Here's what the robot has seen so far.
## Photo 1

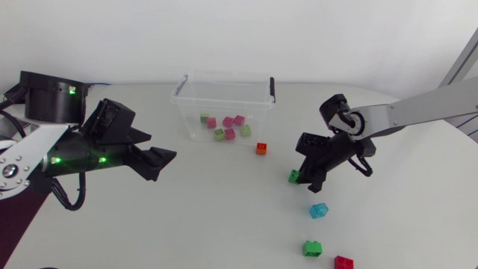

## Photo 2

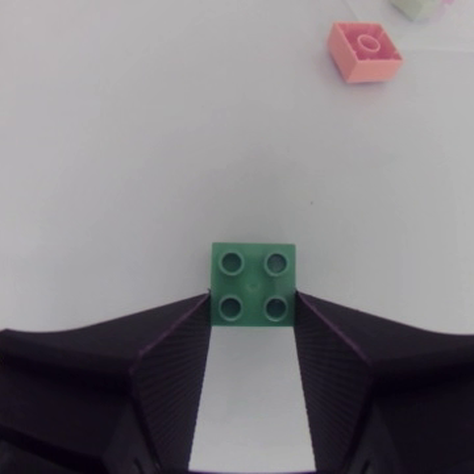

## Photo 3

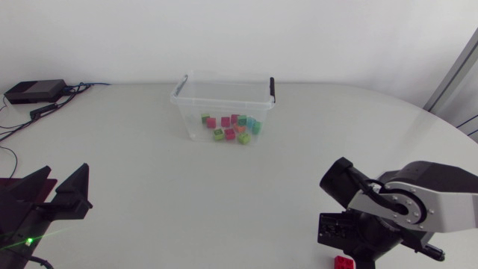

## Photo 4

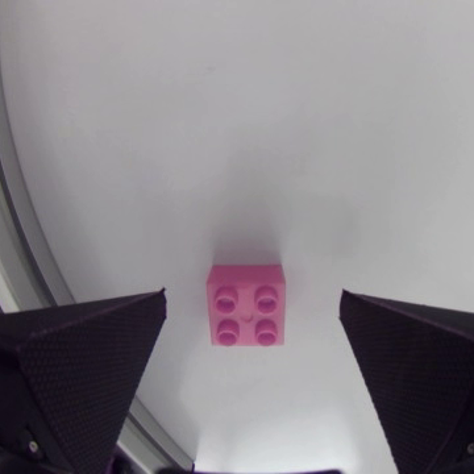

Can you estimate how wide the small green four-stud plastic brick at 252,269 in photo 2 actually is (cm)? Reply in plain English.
Around 3.0 centimeters across.
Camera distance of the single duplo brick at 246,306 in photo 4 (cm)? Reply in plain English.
Estimated at 11.6 centimeters.
